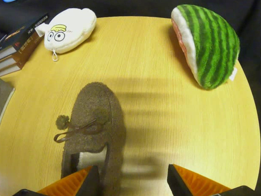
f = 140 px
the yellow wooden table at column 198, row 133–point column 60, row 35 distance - 42.3 centimetres
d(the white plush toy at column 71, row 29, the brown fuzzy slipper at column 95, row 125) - 31.7 centimetres
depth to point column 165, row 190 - 16.8 centimetres
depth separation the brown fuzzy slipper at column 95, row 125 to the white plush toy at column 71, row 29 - 13.7 centimetres
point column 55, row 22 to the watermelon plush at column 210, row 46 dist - 41.0 centimetres
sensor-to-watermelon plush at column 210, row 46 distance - 21.4 centimetres
